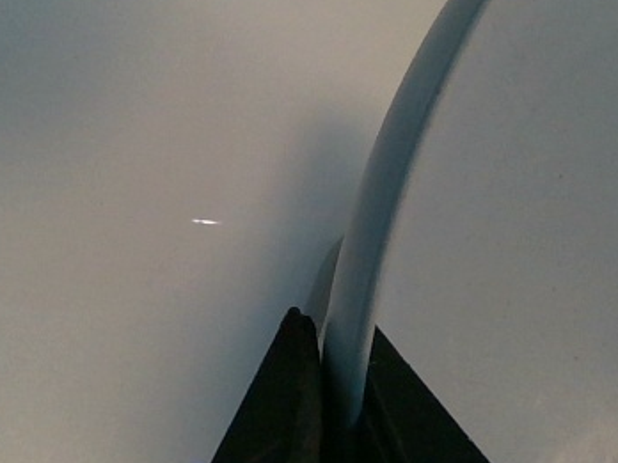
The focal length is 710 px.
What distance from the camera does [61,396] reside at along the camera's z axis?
0.372 meters

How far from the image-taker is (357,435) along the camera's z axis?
80mm

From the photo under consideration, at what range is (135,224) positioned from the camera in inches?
15.83

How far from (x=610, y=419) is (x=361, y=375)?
95mm

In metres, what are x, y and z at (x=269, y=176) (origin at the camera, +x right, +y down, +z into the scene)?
(-0.027, -0.037, 0.471)

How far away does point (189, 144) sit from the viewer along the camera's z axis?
0.427 m

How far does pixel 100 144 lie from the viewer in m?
0.387

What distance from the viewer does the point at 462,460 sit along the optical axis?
7.4cm

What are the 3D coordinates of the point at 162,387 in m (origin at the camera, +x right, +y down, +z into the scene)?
(-0.086, 0.091, 0.416)

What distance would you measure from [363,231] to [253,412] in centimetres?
2.4

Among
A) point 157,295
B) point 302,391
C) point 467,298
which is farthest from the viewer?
point 157,295

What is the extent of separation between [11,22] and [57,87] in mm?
41

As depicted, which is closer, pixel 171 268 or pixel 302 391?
pixel 302 391

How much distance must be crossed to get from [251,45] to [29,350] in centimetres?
23.5

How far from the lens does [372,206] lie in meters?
0.086

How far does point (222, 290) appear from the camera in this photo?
1.460 feet

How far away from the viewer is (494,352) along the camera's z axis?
0.428 feet

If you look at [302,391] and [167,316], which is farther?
[167,316]

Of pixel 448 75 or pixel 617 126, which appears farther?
pixel 617 126

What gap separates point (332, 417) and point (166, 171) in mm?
349

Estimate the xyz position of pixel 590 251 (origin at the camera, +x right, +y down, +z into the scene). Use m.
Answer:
(0.055, 0.004, 0.142)

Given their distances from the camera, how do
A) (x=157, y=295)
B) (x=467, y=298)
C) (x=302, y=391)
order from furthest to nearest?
(x=157, y=295) → (x=467, y=298) → (x=302, y=391)

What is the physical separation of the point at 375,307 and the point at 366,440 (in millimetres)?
15
